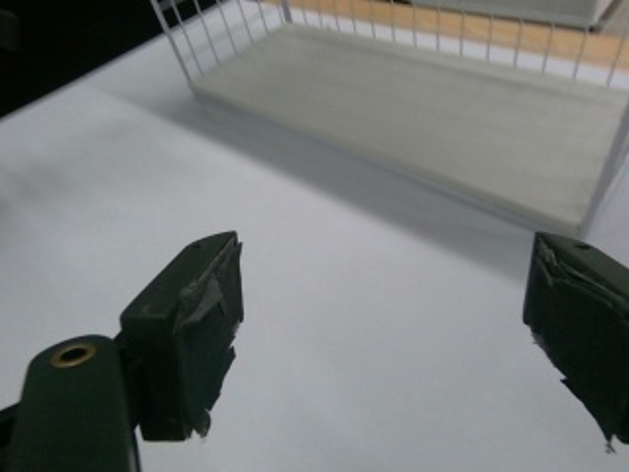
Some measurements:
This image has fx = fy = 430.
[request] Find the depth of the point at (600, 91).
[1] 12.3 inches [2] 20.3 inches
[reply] 1
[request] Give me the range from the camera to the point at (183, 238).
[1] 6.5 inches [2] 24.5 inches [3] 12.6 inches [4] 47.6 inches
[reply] 3
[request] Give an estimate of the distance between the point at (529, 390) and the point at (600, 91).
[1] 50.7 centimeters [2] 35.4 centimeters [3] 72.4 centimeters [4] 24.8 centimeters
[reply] 4
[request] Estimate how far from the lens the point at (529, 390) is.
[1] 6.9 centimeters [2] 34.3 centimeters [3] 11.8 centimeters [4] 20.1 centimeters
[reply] 4
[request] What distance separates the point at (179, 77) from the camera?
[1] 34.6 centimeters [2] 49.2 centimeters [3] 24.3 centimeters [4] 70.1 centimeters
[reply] 2
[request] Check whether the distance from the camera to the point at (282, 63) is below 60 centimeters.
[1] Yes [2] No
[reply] 1
